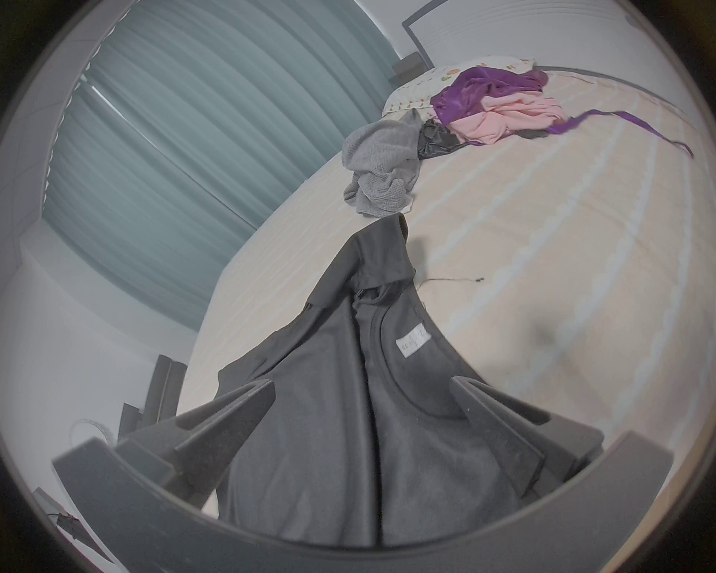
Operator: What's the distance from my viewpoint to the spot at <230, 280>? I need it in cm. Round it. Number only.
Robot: 88
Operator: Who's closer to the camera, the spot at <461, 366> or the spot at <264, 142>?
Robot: spot at <461, 366>
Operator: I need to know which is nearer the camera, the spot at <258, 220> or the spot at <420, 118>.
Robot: spot at <420, 118>
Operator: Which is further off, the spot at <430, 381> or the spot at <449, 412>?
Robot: spot at <430, 381>
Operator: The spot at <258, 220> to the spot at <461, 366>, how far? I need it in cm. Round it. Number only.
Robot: 165
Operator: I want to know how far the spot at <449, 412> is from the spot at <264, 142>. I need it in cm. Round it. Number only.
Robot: 159
